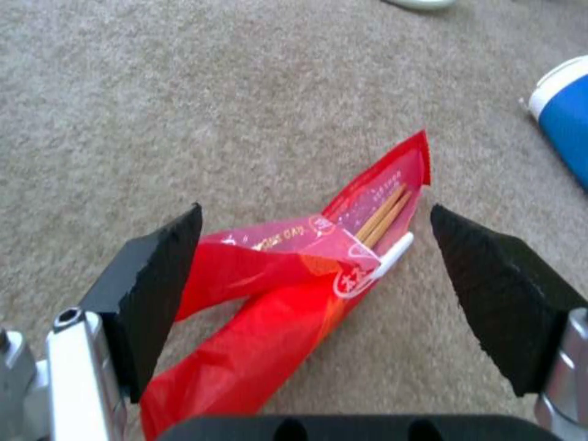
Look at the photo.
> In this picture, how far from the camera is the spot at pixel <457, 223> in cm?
The image puts the spot at pixel <457, 223> at a depth of 10.9 centimetres.
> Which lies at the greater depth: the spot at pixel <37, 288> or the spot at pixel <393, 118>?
Out of the spot at pixel <37, 288> and the spot at pixel <393, 118>, the one further from the camera is the spot at pixel <393, 118>.
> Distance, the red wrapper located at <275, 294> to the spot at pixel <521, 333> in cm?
The actual distance between the red wrapper located at <275, 294> and the spot at pixel <521, 333> is close to 10.4 centimetres.
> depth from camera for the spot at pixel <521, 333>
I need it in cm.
The spot at pixel <521, 333> appears at a camera distance of 8.1 centimetres.
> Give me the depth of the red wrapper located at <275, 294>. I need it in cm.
The depth at the red wrapper located at <275, 294> is 15.4 centimetres.
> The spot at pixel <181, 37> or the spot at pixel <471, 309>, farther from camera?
Comparing how far the spot at pixel <181, 37> and the spot at pixel <471, 309> are from the camera, the farther is the spot at pixel <181, 37>.
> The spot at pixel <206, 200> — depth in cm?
The distance from the camera to the spot at pixel <206, 200> is 21.8 centimetres.
